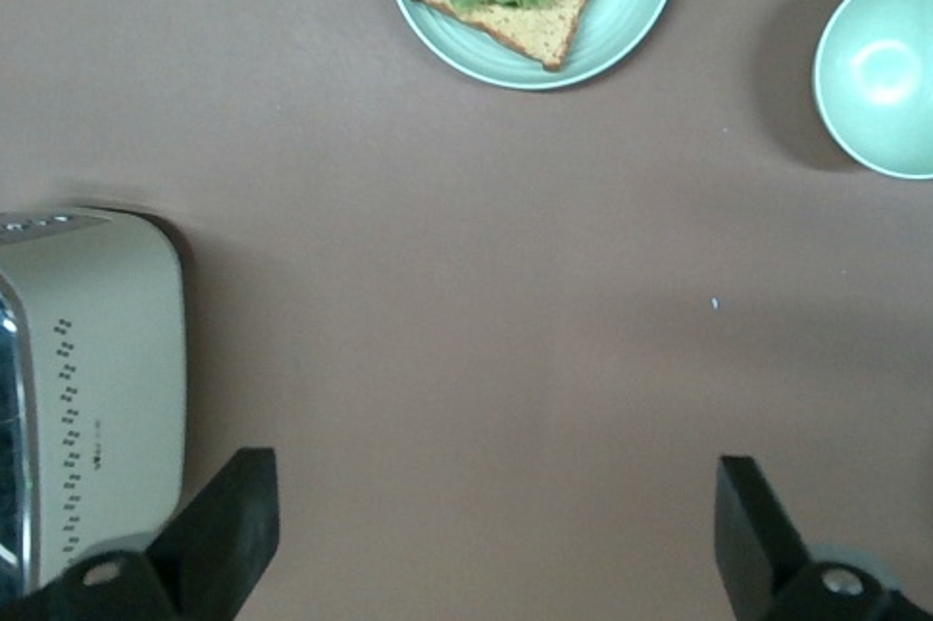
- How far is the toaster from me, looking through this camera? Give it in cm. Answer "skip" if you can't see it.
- The toaster sits about 41.5 cm away.
